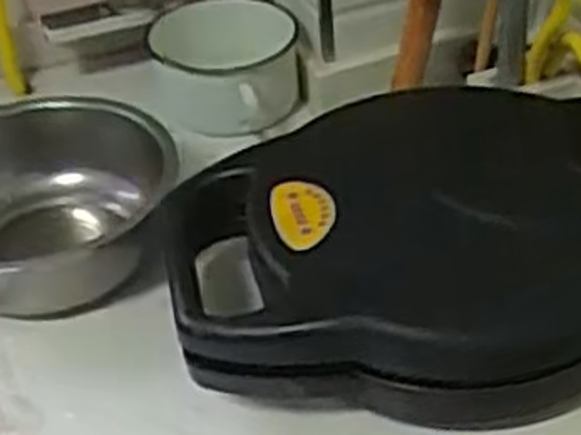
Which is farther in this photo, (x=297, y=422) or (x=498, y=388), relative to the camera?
(x=297, y=422)

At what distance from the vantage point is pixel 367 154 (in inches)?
35.96

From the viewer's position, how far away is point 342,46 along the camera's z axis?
3.234 feet

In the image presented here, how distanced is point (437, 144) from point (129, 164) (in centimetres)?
26.9

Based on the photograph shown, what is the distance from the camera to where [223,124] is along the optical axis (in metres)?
1.012

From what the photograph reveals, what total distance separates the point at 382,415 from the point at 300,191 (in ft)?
0.570

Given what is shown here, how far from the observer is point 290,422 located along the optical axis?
2.432ft

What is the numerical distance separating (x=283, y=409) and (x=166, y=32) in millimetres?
409

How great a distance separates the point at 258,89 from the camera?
0.958 metres

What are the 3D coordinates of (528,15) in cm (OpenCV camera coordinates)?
(22.3, -19.0, 94.3)

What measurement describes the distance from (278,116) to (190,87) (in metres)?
0.086

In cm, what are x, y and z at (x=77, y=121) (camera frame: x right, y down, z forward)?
(-18.3, -8.4, 93.6)

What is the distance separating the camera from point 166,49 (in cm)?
98.8

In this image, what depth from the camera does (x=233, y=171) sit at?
82.2cm

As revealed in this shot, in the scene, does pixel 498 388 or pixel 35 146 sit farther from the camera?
pixel 35 146

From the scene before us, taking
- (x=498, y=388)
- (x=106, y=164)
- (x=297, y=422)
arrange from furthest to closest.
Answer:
1. (x=106, y=164)
2. (x=297, y=422)
3. (x=498, y=388)

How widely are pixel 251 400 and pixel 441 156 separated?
11.68 inches

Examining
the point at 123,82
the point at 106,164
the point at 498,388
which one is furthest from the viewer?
the point at 123,82

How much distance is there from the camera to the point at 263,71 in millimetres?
948

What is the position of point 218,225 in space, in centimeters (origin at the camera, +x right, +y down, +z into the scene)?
(-5.6, 0.6, 82.9)

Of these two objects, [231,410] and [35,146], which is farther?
[35,146]

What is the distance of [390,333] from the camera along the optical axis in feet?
2.173

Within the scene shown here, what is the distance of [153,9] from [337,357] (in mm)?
473
